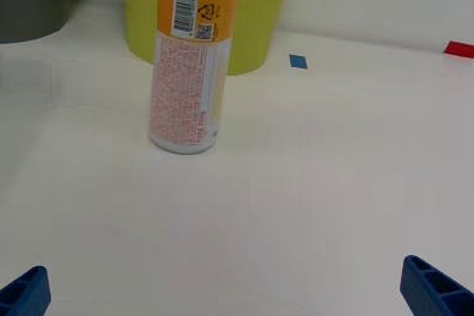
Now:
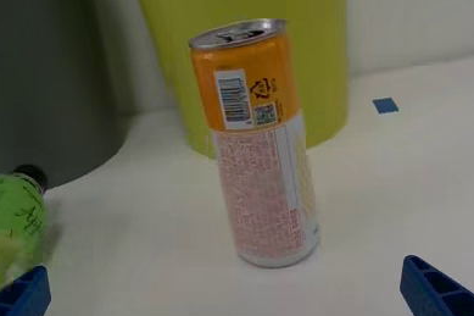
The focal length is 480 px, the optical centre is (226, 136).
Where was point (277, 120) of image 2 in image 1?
[211, 39]
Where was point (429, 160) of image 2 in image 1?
[315, 111]
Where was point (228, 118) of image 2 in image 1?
[175, 26]
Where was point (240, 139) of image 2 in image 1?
[179, 45]
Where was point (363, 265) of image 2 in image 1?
[241, 167]
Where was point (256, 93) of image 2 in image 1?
[202, 13]
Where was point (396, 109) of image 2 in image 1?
[306, 67]
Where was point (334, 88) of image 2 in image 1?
[262, 32]
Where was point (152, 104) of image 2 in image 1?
out of view
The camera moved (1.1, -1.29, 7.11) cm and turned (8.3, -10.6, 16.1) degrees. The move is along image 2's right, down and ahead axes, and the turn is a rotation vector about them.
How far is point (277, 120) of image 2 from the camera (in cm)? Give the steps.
Match in image 1: (211, 39)
Lens distortion: small
Without the rotation = (211, 39) rotated by (-8.3, 10.6, -16.1) degrees = (282, 104)
Disparity in y = 104 - 120 = -16 px
Pixels from centre = 104 - 136 = -32 px
Depth = (focal length × move down - pixels from centre × move ahead) / disparity = (480 × (-1.29) - (-32) × 7.11) / (-16) = (-619.2 - (-227.52)) / (-16) = -391.68 / (-16) = 24.5 cm
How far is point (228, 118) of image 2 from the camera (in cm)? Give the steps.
Match in image 1: (175, 26)
Lens distortion: small
Without the rotation = (175, 26) rotated by (-8.3, 10.6, -16.1) degrees = (245, 103)
Disparity in x = 245 - 228 = 17 px
Pixels from centre = 245 - 226 = 19 px
Depth = (focal length × move right - pixels from centre × move ahead) / disparity = (480 × 1.1 - 19 × 7.11) / 17 = (528 - 135.09) / 17 = 392.91 / 17 = 23.1 cm
